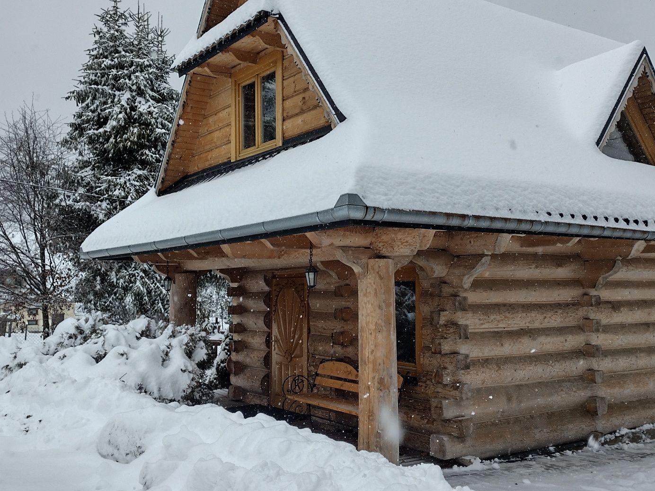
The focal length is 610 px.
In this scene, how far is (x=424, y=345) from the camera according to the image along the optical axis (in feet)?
24.1

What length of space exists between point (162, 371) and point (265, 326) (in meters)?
2.32

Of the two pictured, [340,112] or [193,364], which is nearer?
[340,112]

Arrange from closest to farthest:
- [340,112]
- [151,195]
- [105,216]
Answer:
[340,112] < [151,195] < [105,216]

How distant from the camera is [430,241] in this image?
6.04 metres

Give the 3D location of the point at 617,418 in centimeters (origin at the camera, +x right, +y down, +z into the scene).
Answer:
(398, 237, 836)

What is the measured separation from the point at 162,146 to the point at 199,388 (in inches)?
453

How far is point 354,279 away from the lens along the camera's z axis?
28.0 ft

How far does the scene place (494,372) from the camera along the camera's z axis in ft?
24.0

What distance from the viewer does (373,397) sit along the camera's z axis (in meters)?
5.79

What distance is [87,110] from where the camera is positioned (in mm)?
18177

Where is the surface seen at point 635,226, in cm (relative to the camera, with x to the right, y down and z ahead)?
(344, -21, 679)

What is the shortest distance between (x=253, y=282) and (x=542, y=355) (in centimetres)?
496

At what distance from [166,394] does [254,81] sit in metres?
4.68

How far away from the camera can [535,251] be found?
7.72m

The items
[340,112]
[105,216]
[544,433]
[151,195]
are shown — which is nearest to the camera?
[340,112]

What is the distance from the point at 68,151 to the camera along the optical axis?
19.1 metres

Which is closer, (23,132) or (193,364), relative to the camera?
(193,364)

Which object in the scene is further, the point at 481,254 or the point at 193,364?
the point at 193,364

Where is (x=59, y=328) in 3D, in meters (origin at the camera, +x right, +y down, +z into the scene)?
(-4.22, 1.30, 9.65)

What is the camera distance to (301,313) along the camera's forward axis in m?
9.74

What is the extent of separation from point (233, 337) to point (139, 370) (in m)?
3.12

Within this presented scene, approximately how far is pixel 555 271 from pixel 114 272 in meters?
13.6
